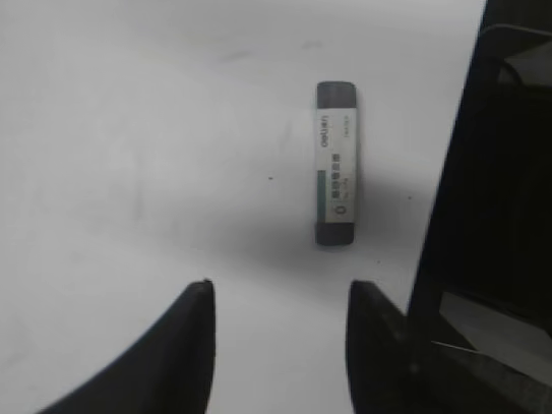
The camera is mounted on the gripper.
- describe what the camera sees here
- A small printed bar with dark ends lies on a pale surface, with a black object along the right edge and two dark gripper fingers at the bottom.
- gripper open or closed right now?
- open
- what depth is the grey eraser near (336,177) at
- About 20.1 cm from the camera.
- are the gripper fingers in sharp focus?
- no, they're blurry
